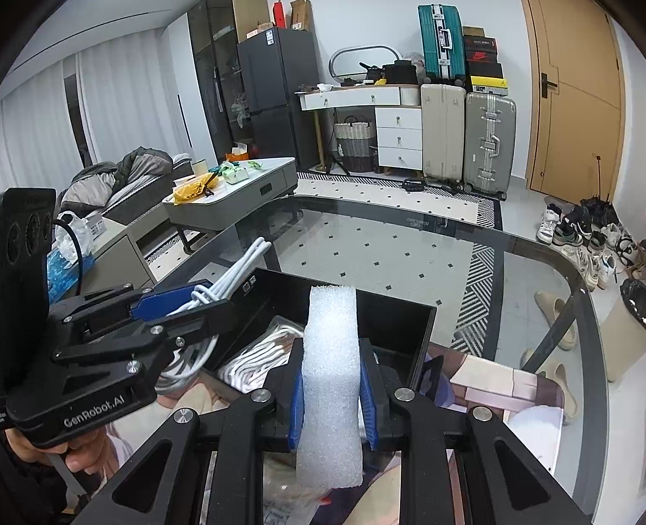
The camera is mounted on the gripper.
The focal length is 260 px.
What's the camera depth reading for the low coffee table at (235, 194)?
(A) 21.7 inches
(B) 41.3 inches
B

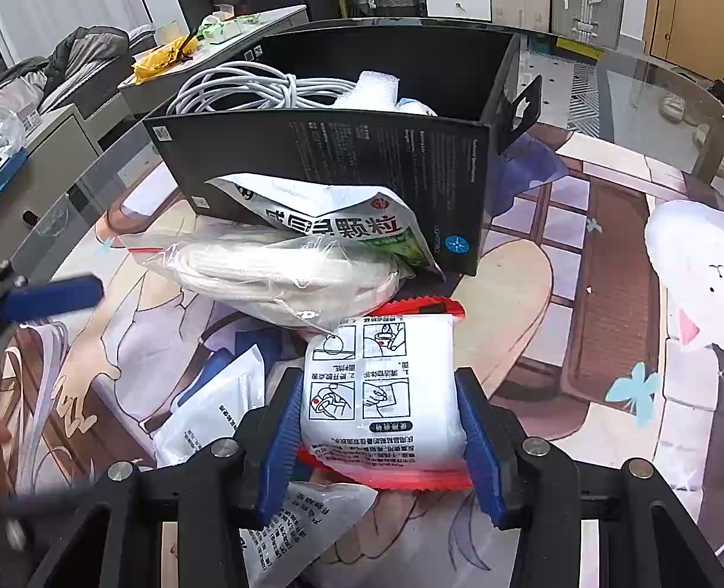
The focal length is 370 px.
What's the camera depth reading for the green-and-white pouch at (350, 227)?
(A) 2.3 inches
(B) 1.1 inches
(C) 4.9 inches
C

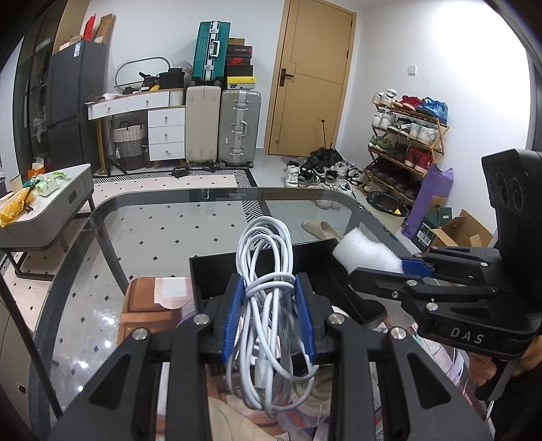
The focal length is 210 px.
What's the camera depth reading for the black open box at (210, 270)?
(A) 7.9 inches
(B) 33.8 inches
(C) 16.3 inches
A

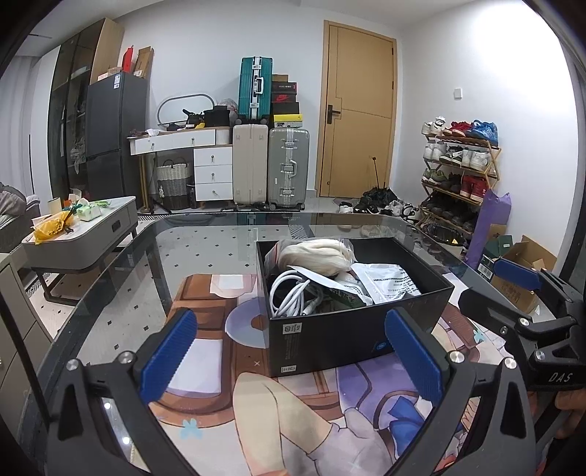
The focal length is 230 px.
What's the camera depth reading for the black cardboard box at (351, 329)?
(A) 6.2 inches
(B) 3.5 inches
A

